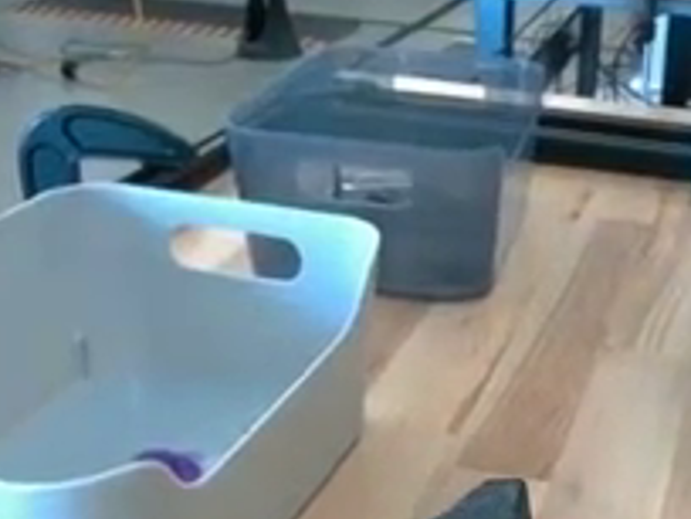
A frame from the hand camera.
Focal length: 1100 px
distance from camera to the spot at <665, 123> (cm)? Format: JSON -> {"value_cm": 78.0}
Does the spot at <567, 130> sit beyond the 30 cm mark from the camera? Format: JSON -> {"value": true}
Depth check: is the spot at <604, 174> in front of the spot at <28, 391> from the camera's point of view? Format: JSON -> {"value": false}
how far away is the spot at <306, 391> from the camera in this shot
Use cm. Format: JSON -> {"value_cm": 37.9}
